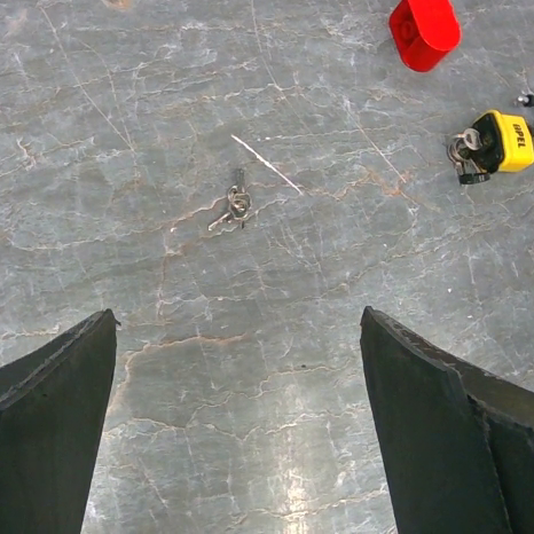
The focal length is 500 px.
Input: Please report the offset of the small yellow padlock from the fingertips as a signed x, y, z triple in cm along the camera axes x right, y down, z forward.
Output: (20.1, -11.0, 24.8)
